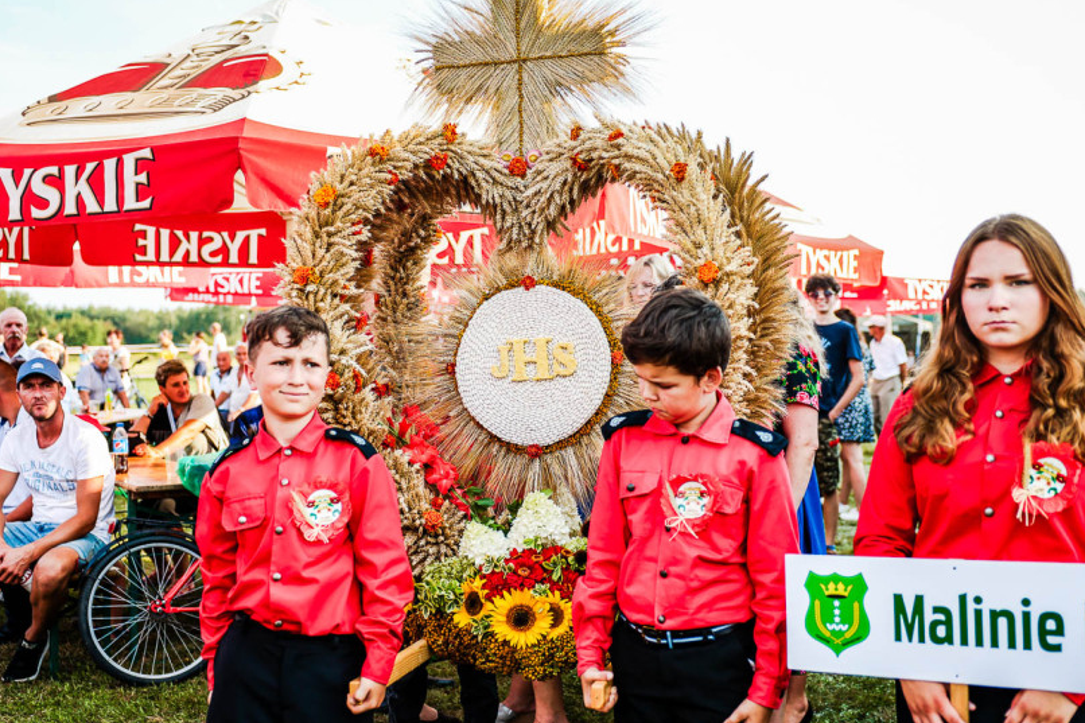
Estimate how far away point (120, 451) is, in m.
5.578
